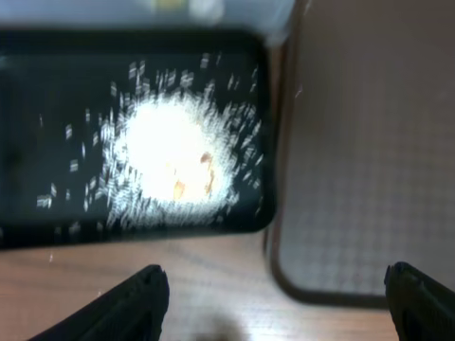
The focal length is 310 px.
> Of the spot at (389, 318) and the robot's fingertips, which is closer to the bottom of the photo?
The spot at (389, 318) is nearer the bottom of the photo than the robot's fingertips.
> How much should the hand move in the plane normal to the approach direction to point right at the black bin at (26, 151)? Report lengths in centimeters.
Shift 23.1 centimeters to the left and 3.6 centimeters down.
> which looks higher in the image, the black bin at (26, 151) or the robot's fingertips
In the image, the black bin at (26, 151) appears higher than the robot's fingertips.
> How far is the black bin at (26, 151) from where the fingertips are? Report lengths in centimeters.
About 30.2 centimeters straight-line.
